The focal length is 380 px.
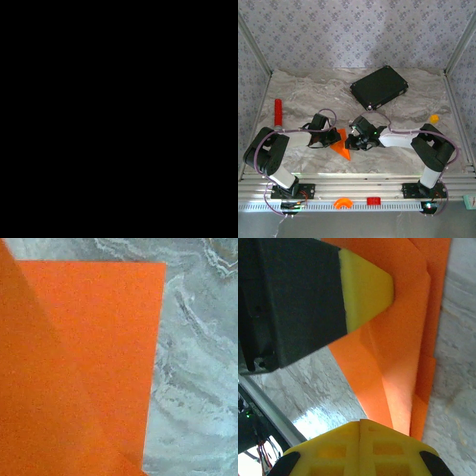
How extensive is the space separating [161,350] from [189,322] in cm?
1.4

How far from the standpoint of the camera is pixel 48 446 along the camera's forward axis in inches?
3.03

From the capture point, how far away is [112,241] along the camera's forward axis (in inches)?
3.28

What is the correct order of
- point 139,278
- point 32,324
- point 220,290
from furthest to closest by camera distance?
1. point 220,290
2. point 139,278
3. point 32,324

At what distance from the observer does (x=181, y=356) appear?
115 mm

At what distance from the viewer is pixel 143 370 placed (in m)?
0.098

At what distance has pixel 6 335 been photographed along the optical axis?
2.52 inches

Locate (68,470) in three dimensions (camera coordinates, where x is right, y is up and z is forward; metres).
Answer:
(-0.011, -0.026, 0.082)

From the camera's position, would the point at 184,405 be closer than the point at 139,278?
No

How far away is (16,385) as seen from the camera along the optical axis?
68mm

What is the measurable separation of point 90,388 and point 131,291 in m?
0.024

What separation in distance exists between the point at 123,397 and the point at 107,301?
2.5 centimetres

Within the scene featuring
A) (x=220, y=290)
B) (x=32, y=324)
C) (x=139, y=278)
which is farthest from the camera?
(x=220, y=290)

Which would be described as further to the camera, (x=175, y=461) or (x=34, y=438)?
(x=175, y=461)

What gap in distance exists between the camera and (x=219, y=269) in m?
0.120

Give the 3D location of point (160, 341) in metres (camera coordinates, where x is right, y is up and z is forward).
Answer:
(0.011, 0.004, 0.105)

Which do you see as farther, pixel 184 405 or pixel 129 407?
pixel 184 405

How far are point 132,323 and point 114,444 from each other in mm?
31

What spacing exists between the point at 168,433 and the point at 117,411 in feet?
0.104

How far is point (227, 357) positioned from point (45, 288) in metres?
0.085

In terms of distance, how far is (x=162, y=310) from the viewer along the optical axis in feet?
0.338

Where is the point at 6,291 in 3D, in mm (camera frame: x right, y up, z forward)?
(-19, 11, 62)

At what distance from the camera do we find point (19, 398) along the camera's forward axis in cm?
6.9
